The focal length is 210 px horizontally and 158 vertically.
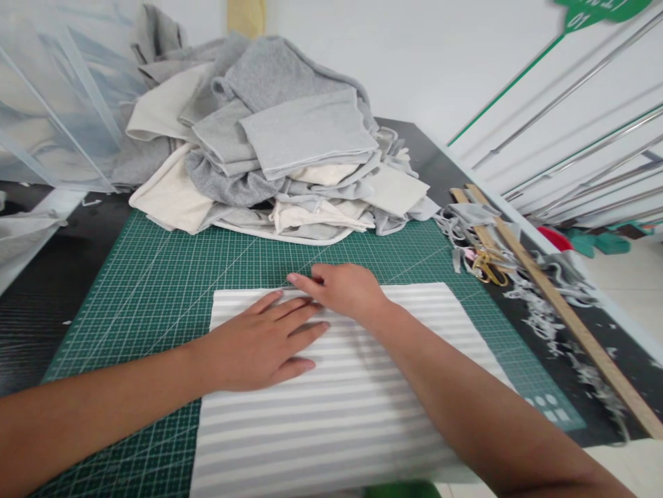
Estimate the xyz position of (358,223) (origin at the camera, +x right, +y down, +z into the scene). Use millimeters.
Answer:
(44, -61, 401)

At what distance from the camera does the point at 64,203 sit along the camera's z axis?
10.02 inches

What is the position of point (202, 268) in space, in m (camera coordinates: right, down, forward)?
(-0.187, 0.038, 0.279)

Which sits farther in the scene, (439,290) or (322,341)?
(439,290)

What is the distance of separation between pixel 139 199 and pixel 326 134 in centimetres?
32.1

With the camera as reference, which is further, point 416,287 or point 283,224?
point 416,287

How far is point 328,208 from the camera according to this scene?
1.241 ft

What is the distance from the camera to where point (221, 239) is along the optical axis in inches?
12.63

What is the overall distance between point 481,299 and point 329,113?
487 millimetres

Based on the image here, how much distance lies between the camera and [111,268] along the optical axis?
9.13 inches

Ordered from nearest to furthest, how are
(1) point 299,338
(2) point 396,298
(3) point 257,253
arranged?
(1) point 299,338
(3) point 257,253
(2) point 396,298

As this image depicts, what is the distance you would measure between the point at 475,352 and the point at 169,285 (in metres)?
0.447

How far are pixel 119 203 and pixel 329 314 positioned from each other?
0.426 metres

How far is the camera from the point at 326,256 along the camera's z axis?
0.371 metres

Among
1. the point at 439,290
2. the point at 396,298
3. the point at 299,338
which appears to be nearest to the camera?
the point at 299,338

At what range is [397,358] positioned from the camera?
265 mm

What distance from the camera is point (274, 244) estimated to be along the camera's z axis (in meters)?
0.350

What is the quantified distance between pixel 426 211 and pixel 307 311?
402 millimetres

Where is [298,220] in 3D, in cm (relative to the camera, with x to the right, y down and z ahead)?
(-5.8, -6.4, 36.2)

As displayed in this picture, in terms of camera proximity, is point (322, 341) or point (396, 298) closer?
point (322, 341)

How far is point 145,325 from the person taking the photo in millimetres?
211

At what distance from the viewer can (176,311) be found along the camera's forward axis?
0.233 metres

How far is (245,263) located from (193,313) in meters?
0.111
